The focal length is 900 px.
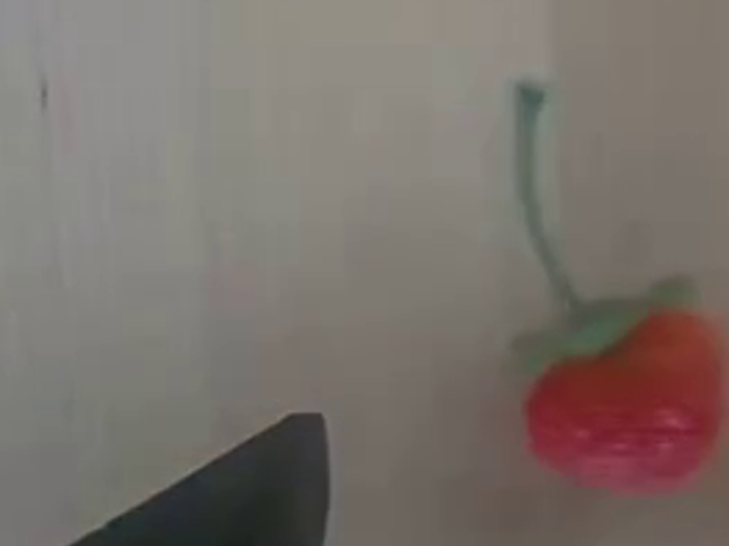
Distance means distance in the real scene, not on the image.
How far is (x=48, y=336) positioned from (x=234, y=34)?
48 mm

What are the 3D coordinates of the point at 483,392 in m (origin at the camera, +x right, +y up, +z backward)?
(0.017, -0.016, -0.124)

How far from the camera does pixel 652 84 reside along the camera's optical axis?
0.403ft

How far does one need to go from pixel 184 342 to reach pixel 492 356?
4.2cm

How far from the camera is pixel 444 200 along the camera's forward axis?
12.5cm

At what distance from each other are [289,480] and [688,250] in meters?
0.062

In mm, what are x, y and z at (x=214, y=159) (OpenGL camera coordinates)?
(-20, 15, -128)

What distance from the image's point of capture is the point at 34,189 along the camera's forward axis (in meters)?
0.130

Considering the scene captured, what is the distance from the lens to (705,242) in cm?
12.2

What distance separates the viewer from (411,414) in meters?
0.125

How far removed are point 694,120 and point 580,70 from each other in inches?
0.68

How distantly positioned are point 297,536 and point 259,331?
0.098 ft

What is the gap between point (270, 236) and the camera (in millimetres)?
127

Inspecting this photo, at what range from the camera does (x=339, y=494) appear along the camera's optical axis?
0.125 meters

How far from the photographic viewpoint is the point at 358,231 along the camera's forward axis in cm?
12.6

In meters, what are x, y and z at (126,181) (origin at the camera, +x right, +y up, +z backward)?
(-0.032, 0.012, -0.129)

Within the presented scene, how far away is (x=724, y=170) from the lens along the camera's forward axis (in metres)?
0.122
